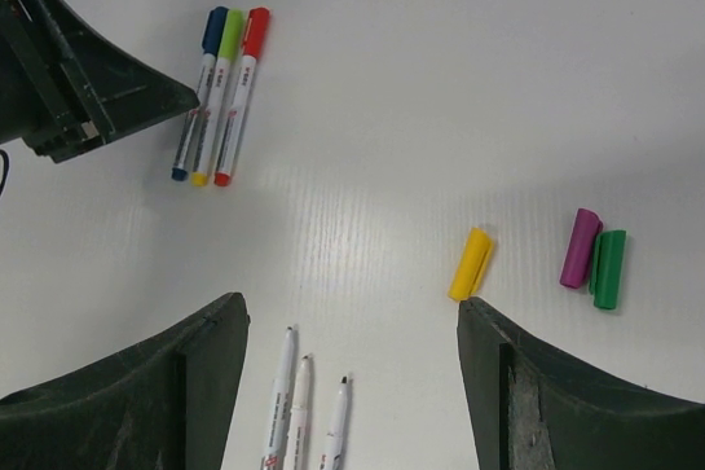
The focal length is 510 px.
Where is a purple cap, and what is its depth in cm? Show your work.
Position in the image: (587, 223)
Edges: (572, 288), (592, 211)
Apparent span = √((592 - 572)² + (288 - 211)²) = 80 px
Physical span ≈ 4.2 cm
Depth = focal length × physical span / apparent span = 510 × 4.2 / 80 = 26.8 cm
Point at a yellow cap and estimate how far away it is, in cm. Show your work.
Position in the image: (479, 249)
Edges: (460, 300), (484, 232)
Apparent span = √((484 - 460)² + (300 - 232)²) = 72 px
Physical span ≈ 4.0 cm
Depth = focal length × physical span / apparent span = 510 × 4.0 / 72 = 28.3 cm
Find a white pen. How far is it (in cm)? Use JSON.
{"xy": [331, 458], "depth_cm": 28.3}
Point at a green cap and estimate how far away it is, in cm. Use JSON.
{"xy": [230, 35], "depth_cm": 38.3}
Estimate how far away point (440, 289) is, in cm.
29.3
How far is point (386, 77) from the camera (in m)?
0.34
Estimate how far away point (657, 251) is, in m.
0.26
